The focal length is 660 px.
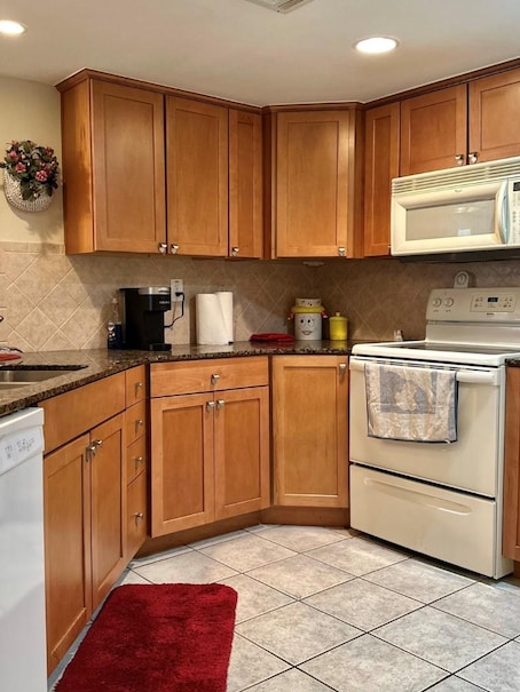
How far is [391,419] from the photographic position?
9.88ft

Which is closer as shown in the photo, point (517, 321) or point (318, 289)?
point (517, 321)

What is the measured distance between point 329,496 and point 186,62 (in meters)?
2.20

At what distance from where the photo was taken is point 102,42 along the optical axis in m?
2.67

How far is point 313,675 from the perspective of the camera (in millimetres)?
2075

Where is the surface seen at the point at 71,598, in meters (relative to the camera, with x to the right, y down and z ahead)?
(-0.59, 0.79, 2.07)

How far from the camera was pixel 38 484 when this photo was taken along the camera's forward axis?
5.55 ft

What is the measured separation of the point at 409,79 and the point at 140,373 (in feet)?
6.25

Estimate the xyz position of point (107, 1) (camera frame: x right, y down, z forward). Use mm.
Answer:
(-541, -1218, 2308)

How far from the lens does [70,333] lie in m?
3.30

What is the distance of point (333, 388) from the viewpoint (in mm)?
3363

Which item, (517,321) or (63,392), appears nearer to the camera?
(63,392)

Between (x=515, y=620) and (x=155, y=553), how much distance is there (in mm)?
1561

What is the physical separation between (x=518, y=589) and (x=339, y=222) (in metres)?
1.96

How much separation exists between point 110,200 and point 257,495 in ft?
5.33

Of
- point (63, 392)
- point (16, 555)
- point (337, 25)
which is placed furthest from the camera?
point (337, 25)

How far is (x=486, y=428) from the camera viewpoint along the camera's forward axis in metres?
2.73

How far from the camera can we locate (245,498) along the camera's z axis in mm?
3333

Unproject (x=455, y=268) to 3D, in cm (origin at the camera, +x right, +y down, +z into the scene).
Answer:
(102, -41, 349)

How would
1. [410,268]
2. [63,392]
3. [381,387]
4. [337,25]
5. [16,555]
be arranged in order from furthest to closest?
[410,268], [381,387], [337,25], [63,392], [16,555]

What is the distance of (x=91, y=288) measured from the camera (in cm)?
338

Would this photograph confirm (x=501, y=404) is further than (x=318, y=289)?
No

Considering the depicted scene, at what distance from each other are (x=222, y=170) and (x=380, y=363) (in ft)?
4.40
